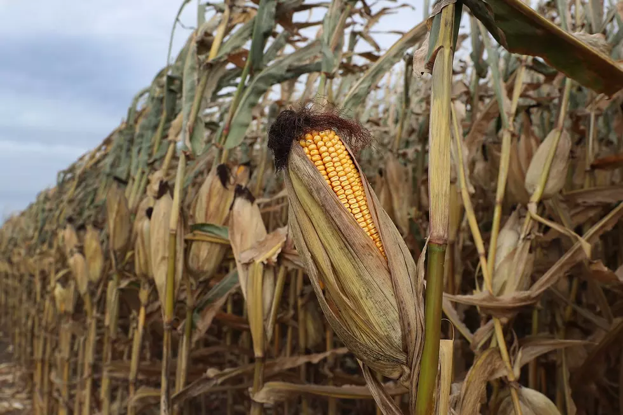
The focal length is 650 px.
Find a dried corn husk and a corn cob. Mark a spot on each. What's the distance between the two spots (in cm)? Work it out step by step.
Dried corn husk: pixel (357, 271), depth ≈ 55.9 cm
Corn cob: pixel (341, 178), depth ≈ 56.9 cm
Gap across the image ≈ 8.2 cm
Depth gap = 56.9 − 55.9 = 1.0 cm
Total distance = √(gap across the image² + depth gap²) = √(8.2² + 1.0²) = 8.3 cm
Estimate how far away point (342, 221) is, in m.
0.559
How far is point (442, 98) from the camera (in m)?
0.527
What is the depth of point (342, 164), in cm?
56.9
